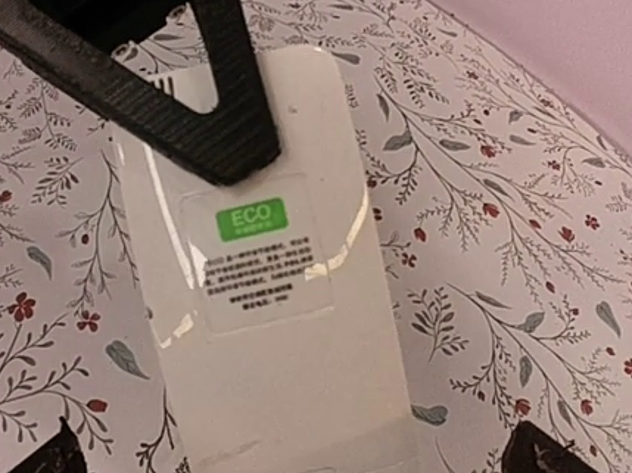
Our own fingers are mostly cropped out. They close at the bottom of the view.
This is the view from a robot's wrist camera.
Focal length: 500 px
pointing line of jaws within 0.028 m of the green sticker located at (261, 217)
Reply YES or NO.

NO.

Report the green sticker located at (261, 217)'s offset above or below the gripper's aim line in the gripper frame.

Move the gripper 4 cm up.

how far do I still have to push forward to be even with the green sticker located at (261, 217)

It's 3 cm.

